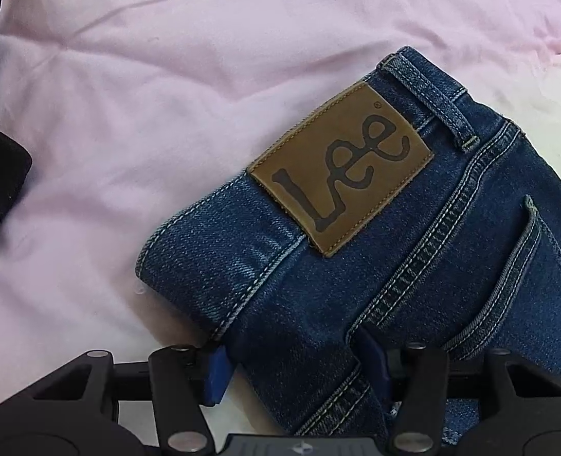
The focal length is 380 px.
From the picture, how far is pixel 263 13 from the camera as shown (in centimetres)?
19.5

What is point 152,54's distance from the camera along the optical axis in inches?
6.79

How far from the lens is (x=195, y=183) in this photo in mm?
167

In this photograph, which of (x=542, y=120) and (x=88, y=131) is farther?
(x=542, y=120)

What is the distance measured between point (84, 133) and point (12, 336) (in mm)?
97

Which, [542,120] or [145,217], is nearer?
[145,217]

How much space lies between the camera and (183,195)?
164 mm

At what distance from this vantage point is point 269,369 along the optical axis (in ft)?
0.45

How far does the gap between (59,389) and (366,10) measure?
263 mm

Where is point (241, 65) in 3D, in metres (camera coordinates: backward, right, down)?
(-0.188, -0.021, -0.085)

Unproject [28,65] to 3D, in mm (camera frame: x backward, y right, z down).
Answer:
(-158, -135, -87)

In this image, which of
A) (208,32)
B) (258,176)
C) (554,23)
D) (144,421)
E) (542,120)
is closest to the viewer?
(144,421)

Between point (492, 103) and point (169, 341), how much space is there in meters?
0.28

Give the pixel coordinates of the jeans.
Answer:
(429, 256)

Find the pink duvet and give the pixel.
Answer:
(197, 24)

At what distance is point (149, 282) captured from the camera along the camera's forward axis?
0.14m

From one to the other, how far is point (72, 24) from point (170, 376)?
0.18m

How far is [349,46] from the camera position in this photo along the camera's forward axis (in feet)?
0.71

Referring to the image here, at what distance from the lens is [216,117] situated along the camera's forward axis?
17.9 cm
